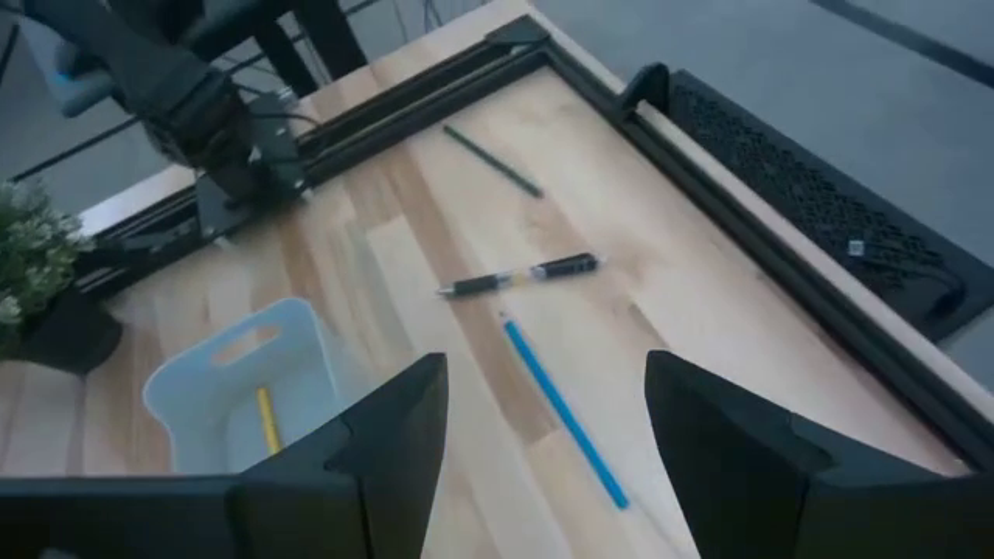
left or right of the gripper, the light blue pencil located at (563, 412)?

right

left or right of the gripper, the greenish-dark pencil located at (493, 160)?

left

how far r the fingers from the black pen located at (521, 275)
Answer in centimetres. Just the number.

32.5

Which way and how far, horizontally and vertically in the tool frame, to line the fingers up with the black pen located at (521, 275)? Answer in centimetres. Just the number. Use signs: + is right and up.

[0.8, -9.1]

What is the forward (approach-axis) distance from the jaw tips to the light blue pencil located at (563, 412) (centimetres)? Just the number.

20.9

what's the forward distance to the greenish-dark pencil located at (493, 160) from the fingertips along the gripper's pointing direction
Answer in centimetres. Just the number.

42.8

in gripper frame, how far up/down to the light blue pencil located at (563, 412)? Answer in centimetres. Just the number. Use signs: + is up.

-15.8

